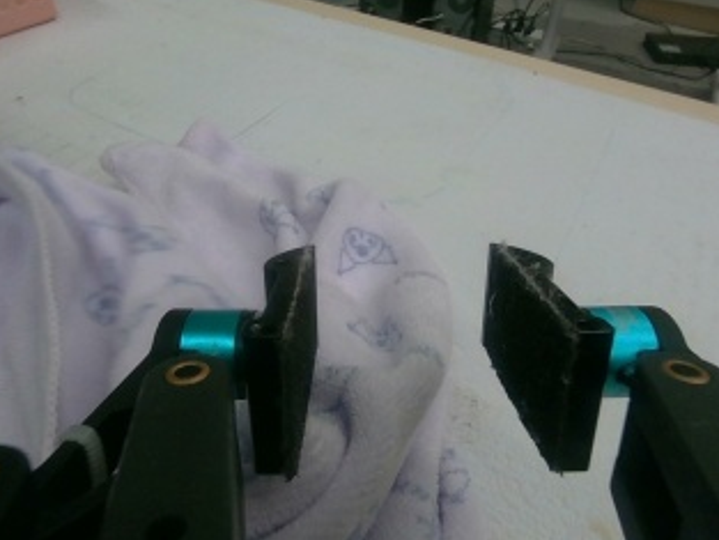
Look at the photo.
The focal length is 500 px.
Question: If you measured from the camera, how much farther would point (53, 31) be than point (93, 267)?
Answer: 22.3 cm

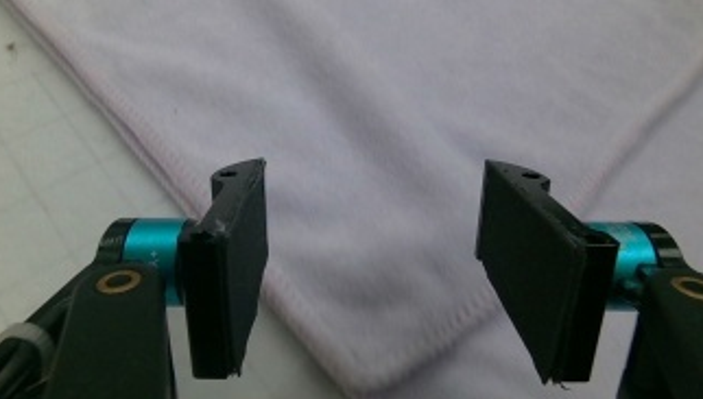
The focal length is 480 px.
Question: If you measured from the camera, how much farther would point (343, 208) be than point (380, 380)?
Answer: 2.7 cm

